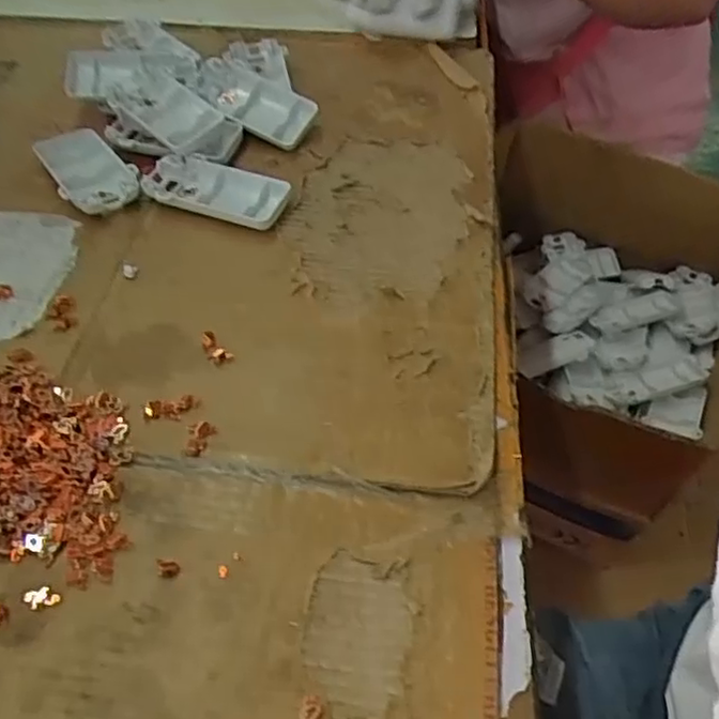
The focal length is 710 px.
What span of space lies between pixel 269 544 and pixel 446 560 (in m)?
0.083

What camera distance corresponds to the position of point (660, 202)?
2.792 feet

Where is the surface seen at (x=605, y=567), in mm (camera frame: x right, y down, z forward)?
(263, 223, 765)

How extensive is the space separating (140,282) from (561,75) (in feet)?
2.031

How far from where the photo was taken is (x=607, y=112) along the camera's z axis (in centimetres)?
83.1

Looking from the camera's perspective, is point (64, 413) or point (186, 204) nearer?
point (64, 413)

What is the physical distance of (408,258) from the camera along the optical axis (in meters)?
0.452

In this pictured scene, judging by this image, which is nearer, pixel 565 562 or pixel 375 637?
pixel 375 637

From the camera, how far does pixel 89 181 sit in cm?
49.0

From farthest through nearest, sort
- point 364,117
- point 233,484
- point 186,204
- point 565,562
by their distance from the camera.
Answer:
point 565,562 > point 364,117 > point 186,204 > point 233,484

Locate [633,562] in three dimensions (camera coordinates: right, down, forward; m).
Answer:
(0.295, 0.218, 0.769)

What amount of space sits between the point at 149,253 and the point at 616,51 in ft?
1.980

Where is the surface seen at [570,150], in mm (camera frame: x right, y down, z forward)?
(231, -228, 779)

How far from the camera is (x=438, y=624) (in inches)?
12.18

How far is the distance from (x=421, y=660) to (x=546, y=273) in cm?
58.2

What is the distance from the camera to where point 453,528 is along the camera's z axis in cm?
34.0

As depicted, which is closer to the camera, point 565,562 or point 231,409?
point 231,409

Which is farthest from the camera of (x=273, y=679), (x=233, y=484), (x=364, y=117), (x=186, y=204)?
(x=364, y=117)

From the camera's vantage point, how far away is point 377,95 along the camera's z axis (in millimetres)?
578

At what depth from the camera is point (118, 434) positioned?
364mm

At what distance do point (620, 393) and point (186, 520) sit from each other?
0.493 metres

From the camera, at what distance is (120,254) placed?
17.89 inches

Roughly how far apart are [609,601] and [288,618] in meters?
0.561
